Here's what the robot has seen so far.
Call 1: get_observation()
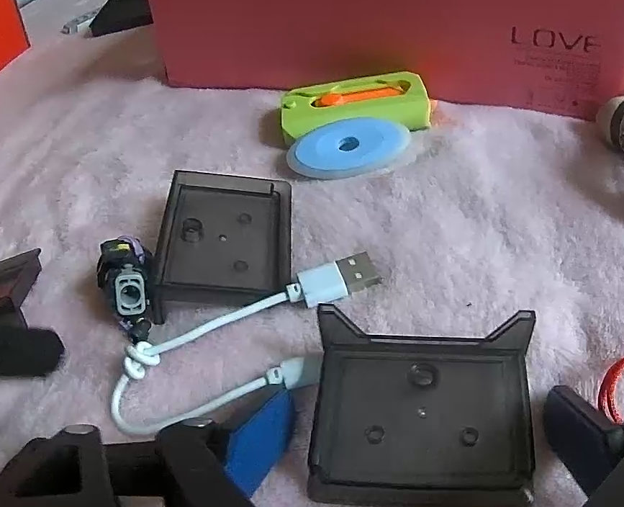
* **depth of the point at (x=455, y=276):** 17.6 cm
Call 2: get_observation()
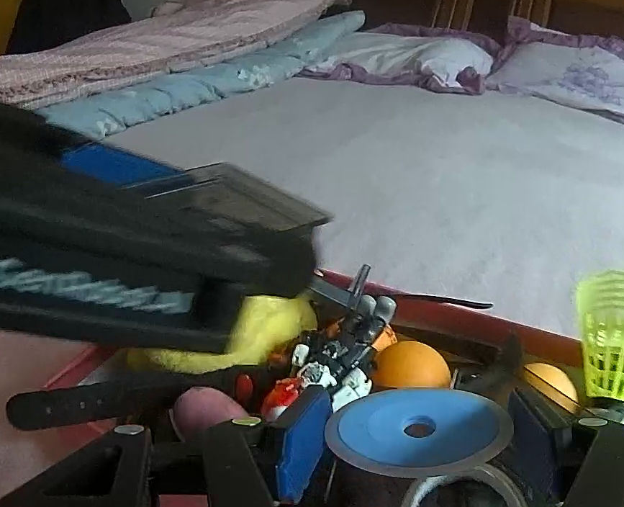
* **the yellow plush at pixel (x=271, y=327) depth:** 23.6 cm
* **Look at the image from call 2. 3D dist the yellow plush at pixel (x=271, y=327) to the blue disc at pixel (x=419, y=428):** 11.2 cm
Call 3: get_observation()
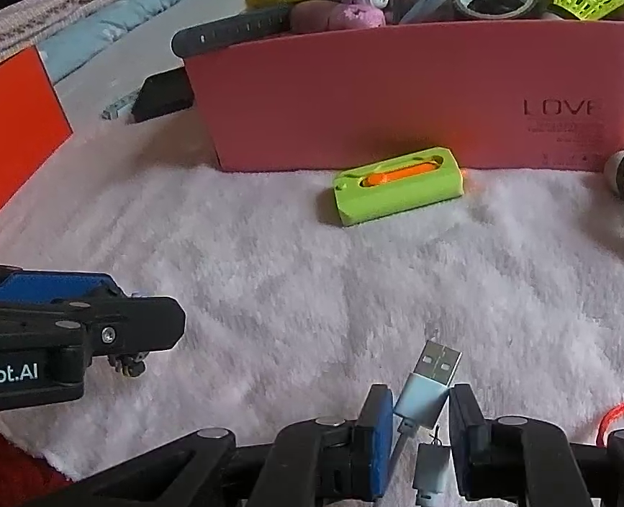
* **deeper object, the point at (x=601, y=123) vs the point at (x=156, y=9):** the point at (x=156, y=9)
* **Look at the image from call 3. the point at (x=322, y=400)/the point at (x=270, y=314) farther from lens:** the point at (x=270, y=314)
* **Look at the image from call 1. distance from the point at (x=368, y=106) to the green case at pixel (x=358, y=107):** 0.5 cm
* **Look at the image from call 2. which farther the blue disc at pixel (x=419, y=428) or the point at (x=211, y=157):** the point at (x=211, y=157)
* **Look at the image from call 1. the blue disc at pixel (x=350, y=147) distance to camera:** 23.2 cm
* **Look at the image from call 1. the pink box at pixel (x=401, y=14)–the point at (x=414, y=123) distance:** 5.6 cm
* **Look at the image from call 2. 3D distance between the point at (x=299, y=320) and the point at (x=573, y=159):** 77.4 cm
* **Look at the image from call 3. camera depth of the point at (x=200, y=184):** 37.3 cm
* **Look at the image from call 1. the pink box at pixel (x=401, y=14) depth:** 23.9 cm
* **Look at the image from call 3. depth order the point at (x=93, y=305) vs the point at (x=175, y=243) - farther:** the point at (x=175, y=243)
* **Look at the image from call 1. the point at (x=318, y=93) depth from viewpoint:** 25.3 cm
